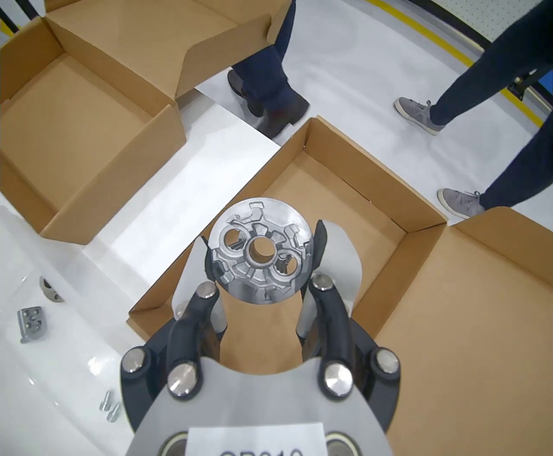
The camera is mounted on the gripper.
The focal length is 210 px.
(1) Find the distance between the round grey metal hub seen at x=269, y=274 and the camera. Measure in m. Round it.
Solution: 0.11
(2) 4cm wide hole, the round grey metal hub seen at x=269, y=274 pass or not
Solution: nope
